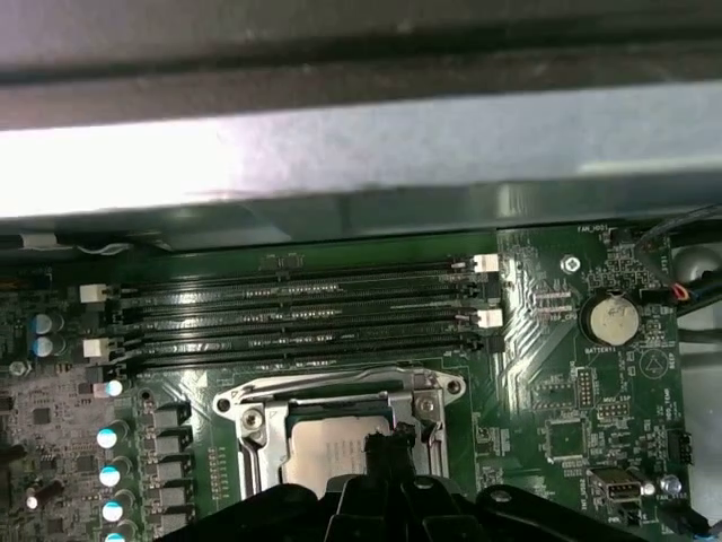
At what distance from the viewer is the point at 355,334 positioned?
18.1 cm

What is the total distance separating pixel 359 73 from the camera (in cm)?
3.3

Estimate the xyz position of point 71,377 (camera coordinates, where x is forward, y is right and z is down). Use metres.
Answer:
(0.181, -0.118, 0.041)

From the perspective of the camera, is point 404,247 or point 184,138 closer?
point 184,138

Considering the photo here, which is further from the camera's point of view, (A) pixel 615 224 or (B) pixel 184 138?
(A) pixel 615 224

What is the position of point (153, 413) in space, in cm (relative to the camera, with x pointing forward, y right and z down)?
(17.5, -8.1, 5.4)

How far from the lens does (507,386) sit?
18.4 centimetres

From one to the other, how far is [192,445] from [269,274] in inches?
3.01

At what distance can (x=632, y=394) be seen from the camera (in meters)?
0.18

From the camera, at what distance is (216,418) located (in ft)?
0.60

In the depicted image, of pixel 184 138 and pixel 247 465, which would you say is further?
pixel 247 465

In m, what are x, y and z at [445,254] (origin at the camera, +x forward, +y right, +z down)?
(0.181, 0.035, -0.009)

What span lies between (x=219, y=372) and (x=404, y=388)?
75 mm

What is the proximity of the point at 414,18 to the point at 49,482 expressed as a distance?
0.22 metres

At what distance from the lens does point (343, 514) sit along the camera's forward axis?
9.6 centimetres

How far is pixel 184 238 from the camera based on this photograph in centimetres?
17.4

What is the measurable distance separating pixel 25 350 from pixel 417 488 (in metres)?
0.17

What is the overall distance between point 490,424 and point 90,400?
0.16m

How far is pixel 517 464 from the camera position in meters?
0.18

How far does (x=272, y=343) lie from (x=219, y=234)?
48 mm

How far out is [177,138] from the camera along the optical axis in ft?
0.11
